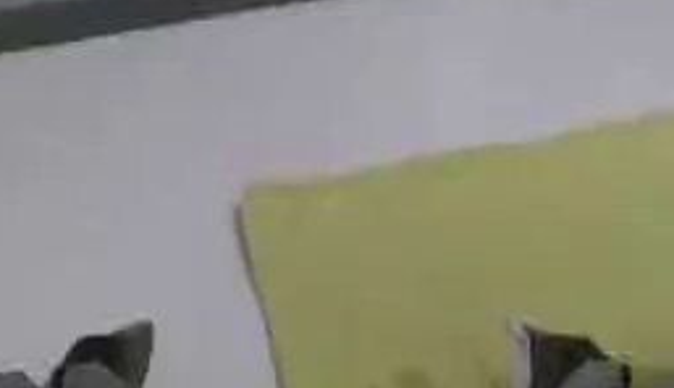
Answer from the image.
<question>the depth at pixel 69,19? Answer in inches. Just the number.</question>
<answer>54.9</answer>
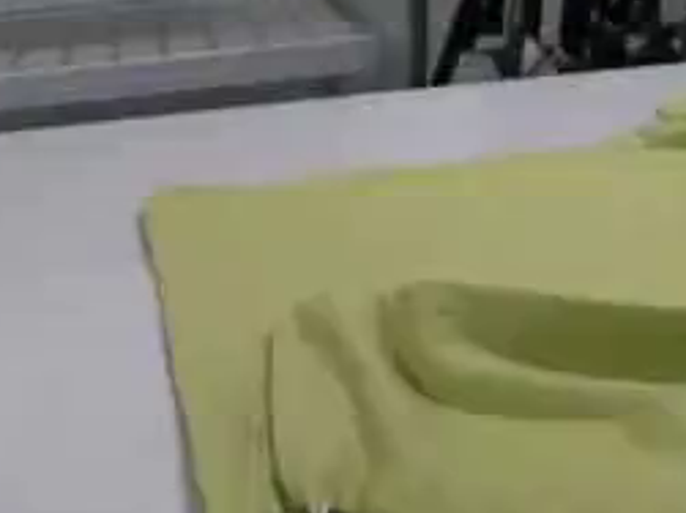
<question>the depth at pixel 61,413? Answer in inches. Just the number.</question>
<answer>11.2</answer>
